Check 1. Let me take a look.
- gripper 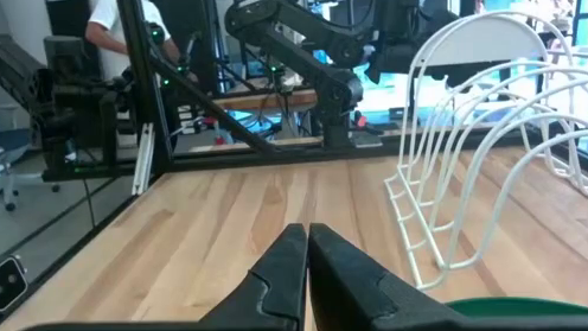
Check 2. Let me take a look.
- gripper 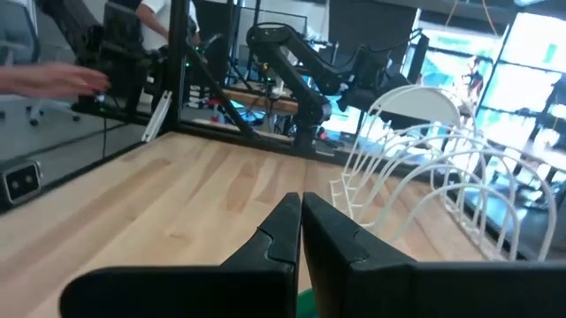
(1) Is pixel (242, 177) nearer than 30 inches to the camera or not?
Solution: yep
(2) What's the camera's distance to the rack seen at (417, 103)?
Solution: about 21.3 inches
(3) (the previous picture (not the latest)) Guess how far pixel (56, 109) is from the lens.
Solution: about 29.5 inches
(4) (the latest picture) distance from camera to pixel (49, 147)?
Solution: about 97.4 inches
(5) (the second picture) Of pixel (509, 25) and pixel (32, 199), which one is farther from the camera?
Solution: pixel (509, 25)
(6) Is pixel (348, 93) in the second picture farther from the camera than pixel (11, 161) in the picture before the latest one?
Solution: nope
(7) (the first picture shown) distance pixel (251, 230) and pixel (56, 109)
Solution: about 20.3 inches
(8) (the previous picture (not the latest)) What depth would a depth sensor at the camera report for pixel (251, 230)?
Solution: about 20.3 inches
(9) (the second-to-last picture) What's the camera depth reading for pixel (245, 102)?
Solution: about 81.8 inches
